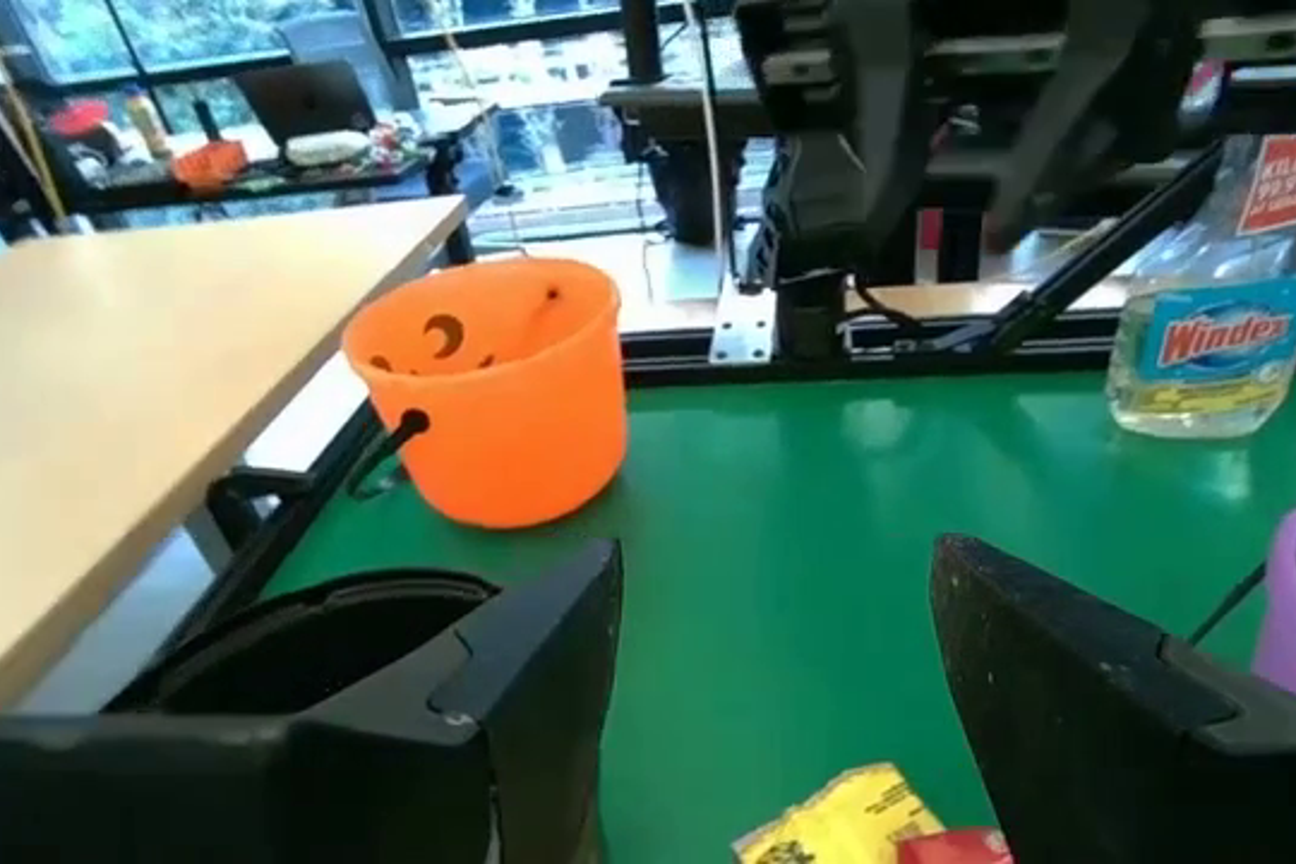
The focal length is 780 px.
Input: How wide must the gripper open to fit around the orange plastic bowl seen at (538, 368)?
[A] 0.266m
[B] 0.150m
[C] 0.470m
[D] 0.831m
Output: [B] 0.150m
